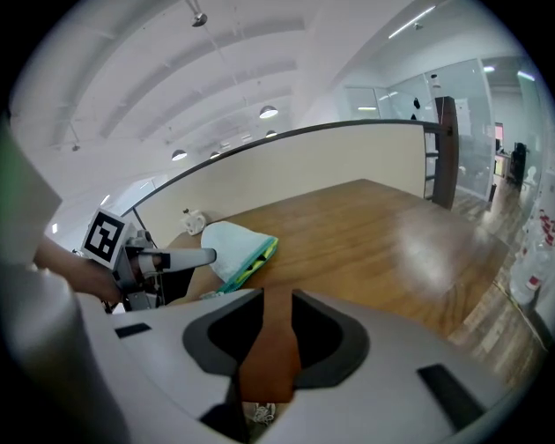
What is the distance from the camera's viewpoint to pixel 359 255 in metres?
0.199

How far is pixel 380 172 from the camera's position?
54.9 cm

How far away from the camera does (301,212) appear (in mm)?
419

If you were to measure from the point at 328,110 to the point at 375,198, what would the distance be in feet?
12.445

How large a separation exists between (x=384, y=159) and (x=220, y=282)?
835 millimetres

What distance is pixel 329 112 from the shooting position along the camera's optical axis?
8.925 ft

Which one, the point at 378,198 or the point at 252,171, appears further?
the point at 252,171

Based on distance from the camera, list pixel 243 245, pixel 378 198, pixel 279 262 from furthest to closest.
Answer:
pixel 378 198, pixel 243 245, pixel 279 262

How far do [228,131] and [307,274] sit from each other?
5684 millimetres

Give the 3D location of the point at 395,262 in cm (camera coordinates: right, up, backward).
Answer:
(18.0, -6.2, -15.7)

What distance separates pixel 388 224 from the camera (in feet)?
0.772

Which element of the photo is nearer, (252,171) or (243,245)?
(243,245)

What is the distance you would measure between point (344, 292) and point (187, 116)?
5.236 m

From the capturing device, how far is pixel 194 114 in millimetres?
3042

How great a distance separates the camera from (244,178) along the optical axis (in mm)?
554

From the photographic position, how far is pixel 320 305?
0.242 feet

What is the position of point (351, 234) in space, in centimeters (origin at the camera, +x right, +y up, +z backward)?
(15.1, -2.6, -25.1)

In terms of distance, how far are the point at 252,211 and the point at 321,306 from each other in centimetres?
53.2

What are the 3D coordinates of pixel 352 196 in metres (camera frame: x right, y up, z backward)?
(0.257, 0.086, -0.412)

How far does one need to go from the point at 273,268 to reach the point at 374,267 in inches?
6.72

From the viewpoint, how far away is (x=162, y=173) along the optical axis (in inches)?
140.80

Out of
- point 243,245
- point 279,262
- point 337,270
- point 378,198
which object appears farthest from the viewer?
point 378,198

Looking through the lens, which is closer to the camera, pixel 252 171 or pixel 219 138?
pixel 252 171
